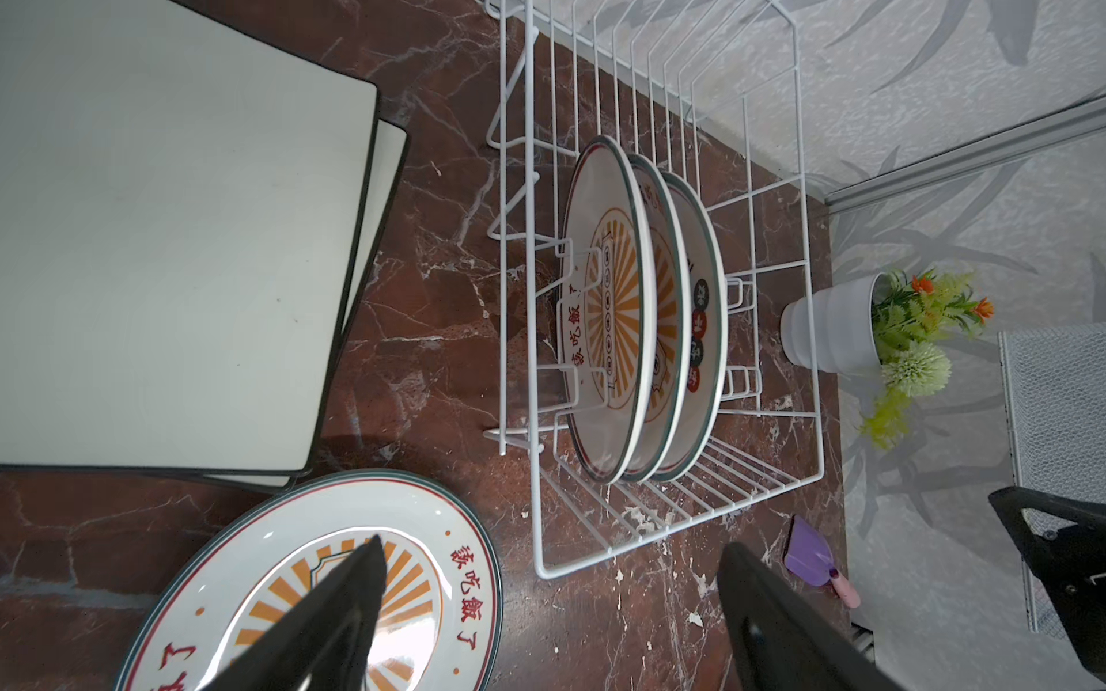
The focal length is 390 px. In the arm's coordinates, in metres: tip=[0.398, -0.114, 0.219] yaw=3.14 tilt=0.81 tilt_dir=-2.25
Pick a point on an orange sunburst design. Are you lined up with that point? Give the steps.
Orange sunburst design: pixel (612, 303)
Where the gripper would land if lowered straight down: (380, 461)
Offset right in the image ≈ 0.098 m
Offset up in the image ≈ 0.090 m
Image right, in the arm's axes = (cos(yaw), sin(yaw)) = (cos(3.14), sin(3.14)) = (-1.000, 0.002)
Image up, in the arm's axes = (-sin(yaw), cos(yaw)) = (-0.002, -1.000)
Move = offset right × image right + offset up × image up = 0.098 × (-1.000, 0.002) + 0.090 × (-0.002, -1.000) = (-0.098, -0.090) m
Target = tip + move = (0.398, -0.114) + (-0.098, -0.090) = (0.300, -0.204) m
Distance to move = √((-0.098)² + (-0.090)²) = 0.133 m
Lined up (within 0.02 m)? 0.133 ≥ 0.02, so no
